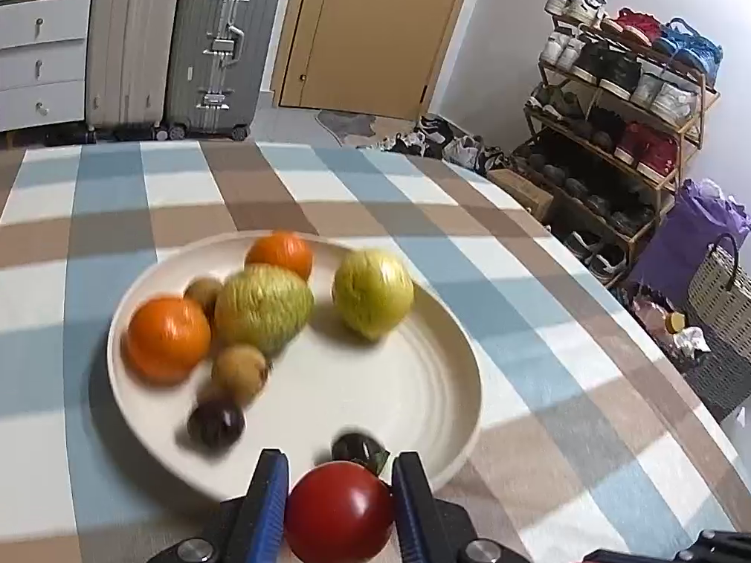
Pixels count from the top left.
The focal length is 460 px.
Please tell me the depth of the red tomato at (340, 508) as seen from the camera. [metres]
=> It's 0.11 m away.
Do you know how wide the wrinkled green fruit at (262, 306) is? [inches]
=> 2 in or so.
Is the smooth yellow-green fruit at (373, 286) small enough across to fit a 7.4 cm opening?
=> Yes
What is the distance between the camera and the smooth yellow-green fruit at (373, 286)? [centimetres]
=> Estimated at 25 cm.
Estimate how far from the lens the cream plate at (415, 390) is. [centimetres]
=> It's about 26 cm away.
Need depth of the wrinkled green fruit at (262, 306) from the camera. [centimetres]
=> It's about 22 cm away.
